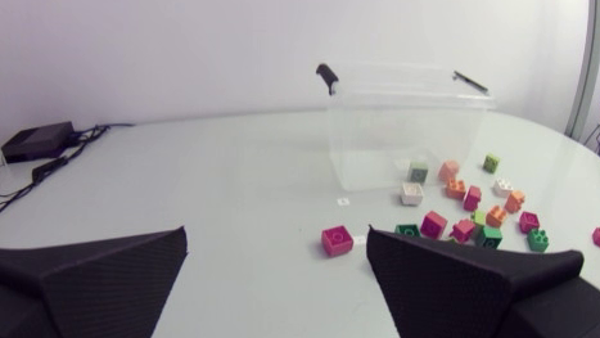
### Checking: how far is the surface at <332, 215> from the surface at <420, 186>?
182 mm

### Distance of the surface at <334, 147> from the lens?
495 mm

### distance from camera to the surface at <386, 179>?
470 mm

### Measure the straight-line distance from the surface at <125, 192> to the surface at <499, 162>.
747 mm

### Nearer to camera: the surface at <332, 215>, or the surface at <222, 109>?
The surface at <332, 215>

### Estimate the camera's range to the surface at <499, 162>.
515 mm

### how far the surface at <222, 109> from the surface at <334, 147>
383 mm

